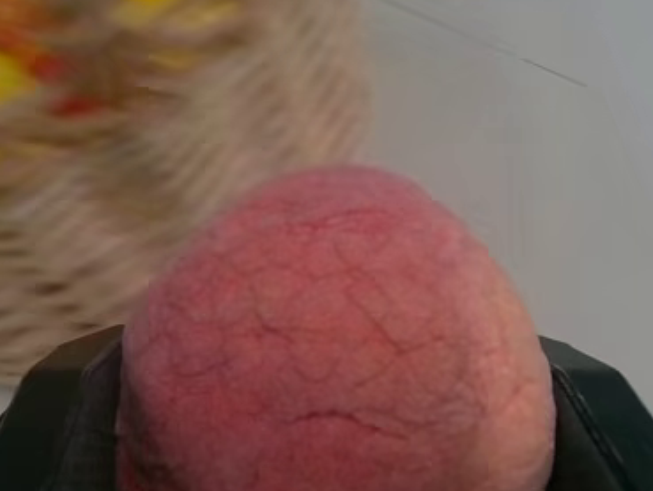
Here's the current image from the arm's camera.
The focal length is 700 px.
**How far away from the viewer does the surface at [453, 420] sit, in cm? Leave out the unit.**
6.7

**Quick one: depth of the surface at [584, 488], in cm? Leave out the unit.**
6.8

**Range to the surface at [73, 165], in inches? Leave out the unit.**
6.1

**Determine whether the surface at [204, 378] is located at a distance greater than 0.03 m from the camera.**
yes

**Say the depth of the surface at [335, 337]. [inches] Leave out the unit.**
2.7

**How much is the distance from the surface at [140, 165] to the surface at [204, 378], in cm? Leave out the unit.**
10.2

